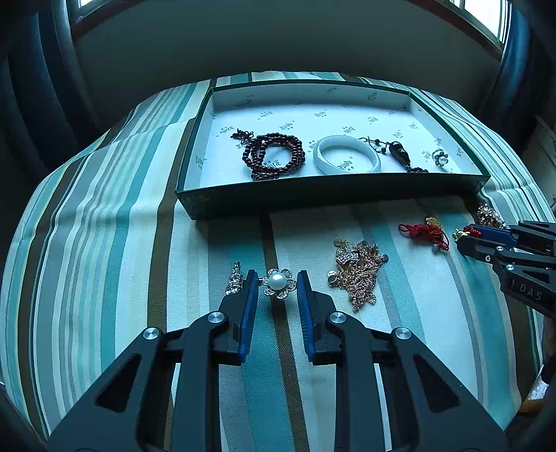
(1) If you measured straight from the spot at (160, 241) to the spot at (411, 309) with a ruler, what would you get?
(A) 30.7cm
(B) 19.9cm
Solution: (B)
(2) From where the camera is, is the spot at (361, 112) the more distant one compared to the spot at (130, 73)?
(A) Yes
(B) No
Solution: (B)
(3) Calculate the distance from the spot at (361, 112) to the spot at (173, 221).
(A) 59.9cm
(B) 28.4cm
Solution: (B)
